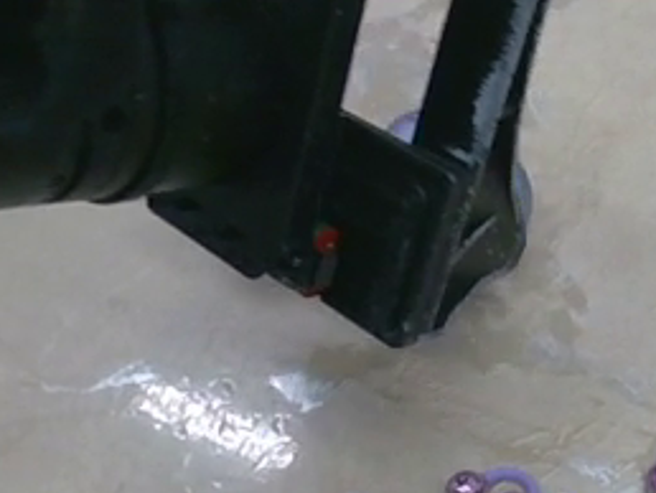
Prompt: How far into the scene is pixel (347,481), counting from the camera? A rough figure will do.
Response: 13 inches.

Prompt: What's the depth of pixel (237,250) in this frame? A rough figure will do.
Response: Somewhere near 11 inches.

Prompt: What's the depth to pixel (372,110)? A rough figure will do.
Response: 16 inches or so.

